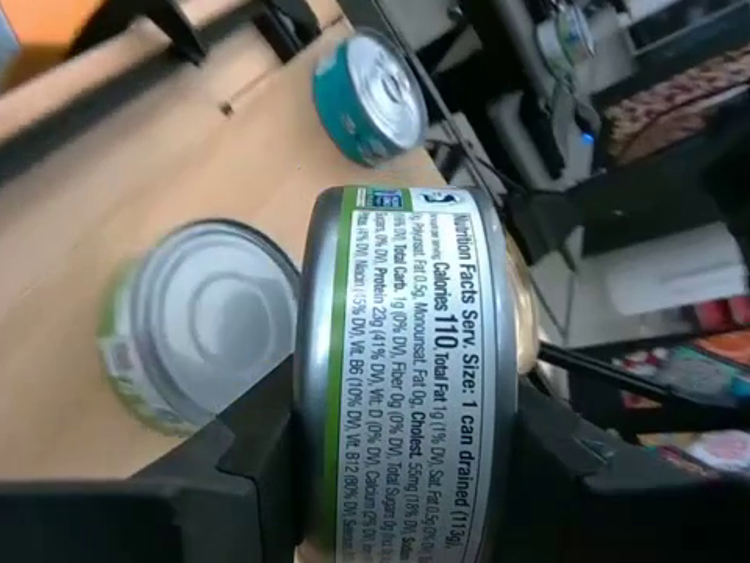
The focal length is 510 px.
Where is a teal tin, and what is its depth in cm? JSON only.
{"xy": [371, 97], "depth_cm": 32.0}
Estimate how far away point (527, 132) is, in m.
0.930
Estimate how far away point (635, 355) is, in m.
2.992
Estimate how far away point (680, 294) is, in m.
4.245
